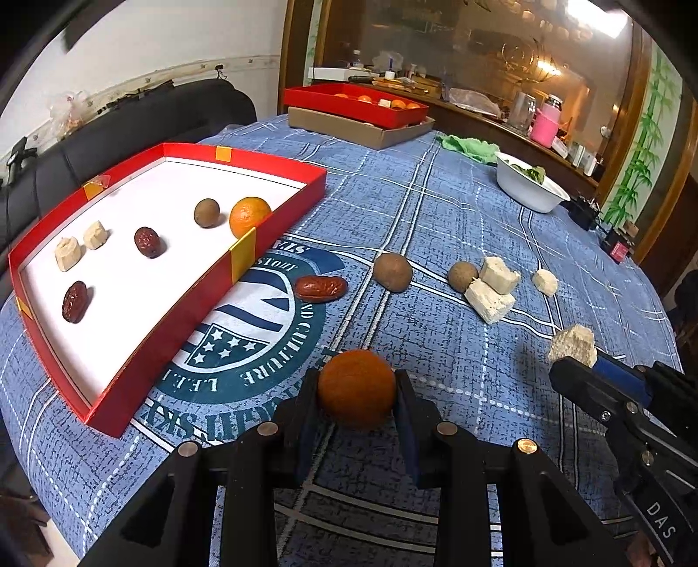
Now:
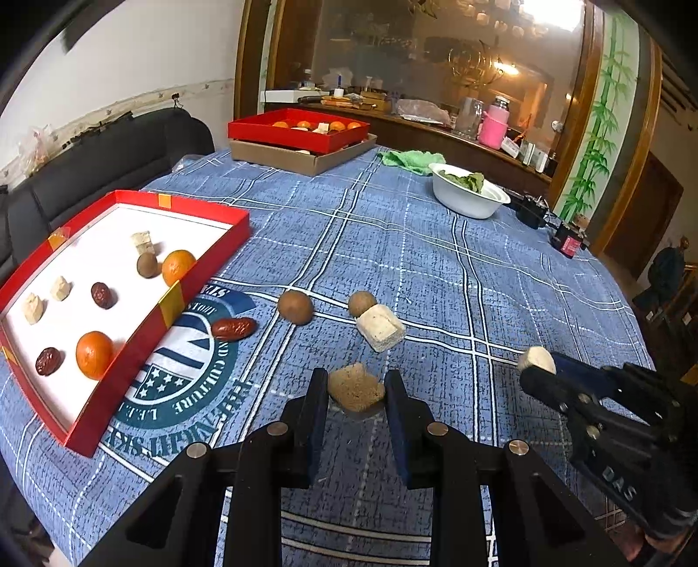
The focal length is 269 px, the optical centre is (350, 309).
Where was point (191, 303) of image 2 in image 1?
[262, 258]
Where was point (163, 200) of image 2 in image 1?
[221, 154]
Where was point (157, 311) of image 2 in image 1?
[226, 259]
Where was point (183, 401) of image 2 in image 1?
[256, 371]
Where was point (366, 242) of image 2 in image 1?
[445, 218]
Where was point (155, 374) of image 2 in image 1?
[216, 336]
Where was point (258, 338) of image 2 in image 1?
[349, 302]
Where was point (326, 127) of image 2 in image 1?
[388, 103]
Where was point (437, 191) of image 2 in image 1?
[502, 180]
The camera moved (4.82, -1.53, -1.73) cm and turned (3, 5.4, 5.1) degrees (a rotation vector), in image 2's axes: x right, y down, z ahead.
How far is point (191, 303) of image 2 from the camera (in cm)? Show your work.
Same point in image 1: (262, 258)
Lens distortion: too large to triangulate
Estimated depth ≈ 19.1 cm
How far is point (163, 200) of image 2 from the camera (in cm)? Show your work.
Same point in image 1: (221, 154)
Lens distortion: too large to triangulate
Estimated depth ≈ 25.4 cm
